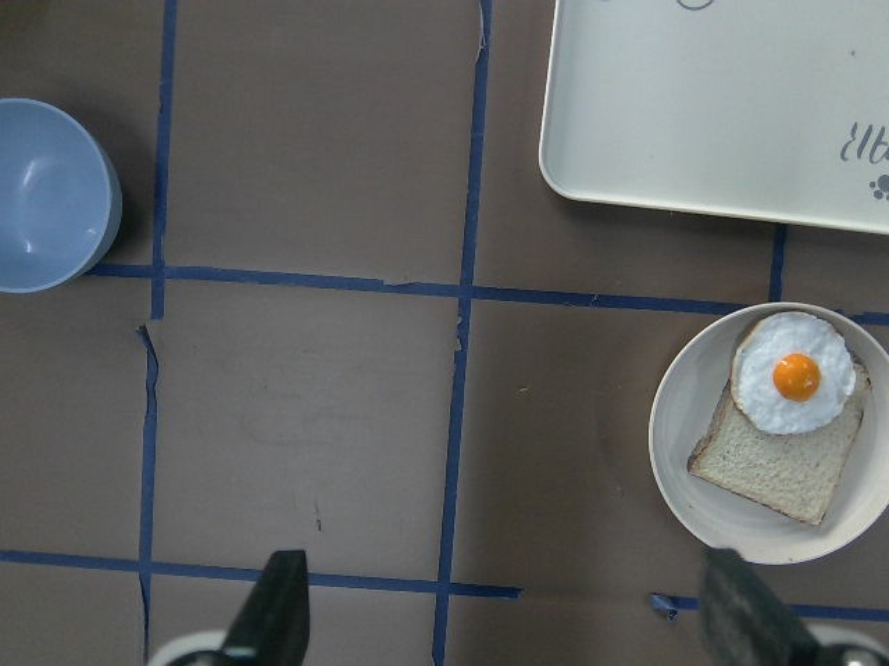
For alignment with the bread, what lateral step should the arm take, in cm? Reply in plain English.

Around 24.7 cm right.

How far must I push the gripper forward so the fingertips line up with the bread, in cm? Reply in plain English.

Looks like 32.2 cm.

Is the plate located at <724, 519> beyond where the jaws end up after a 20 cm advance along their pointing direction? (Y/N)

Y

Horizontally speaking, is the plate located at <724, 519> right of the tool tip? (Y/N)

Y

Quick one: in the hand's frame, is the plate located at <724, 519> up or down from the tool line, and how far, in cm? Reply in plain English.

It's 12.3 cm down in the gripper's frame.

